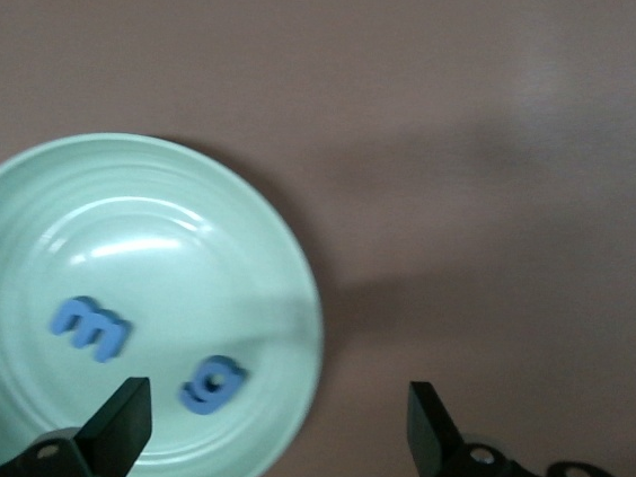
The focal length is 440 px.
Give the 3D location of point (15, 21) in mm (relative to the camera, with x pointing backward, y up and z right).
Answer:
(-222, 113, -158)

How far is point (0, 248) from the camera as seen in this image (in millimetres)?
224

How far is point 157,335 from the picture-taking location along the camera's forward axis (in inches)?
9.34

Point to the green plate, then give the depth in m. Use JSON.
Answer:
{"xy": [272, 233], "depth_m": 0.216}

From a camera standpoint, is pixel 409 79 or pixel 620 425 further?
pixel 620 425

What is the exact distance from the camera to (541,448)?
253 mm

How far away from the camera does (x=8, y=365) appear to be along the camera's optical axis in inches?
9.19

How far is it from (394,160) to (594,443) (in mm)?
200

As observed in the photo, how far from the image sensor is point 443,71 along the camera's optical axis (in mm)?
228

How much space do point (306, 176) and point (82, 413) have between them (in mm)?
182

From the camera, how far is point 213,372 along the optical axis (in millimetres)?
234

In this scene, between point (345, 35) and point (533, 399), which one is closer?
point (345, 35)

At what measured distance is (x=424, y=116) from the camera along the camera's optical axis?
0.23 meters

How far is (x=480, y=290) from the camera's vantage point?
0.24 metres

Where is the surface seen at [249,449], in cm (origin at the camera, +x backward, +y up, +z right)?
(-23.1, -11.2, -3.6)

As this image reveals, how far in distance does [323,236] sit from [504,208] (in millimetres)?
99

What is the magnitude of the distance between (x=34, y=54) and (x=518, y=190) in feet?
0.87
